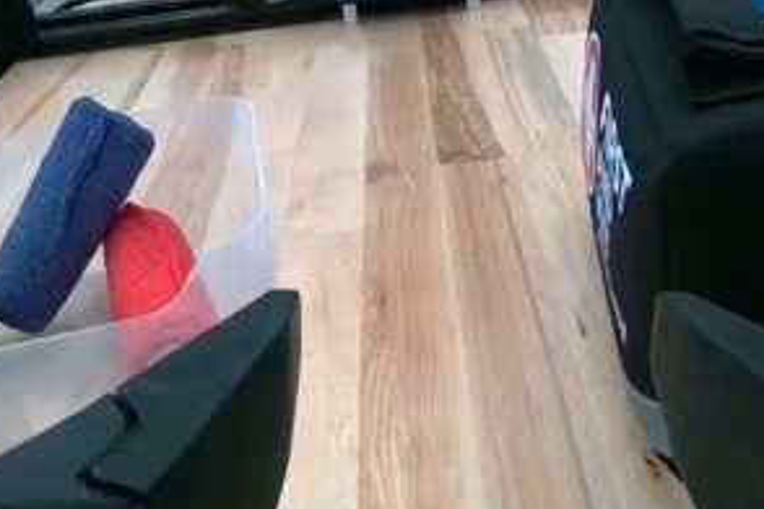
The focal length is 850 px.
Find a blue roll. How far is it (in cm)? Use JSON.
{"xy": [100, 149], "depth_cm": 37.4}
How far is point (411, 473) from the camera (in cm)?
29.7
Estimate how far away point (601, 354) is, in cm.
33.8
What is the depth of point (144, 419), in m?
0.069
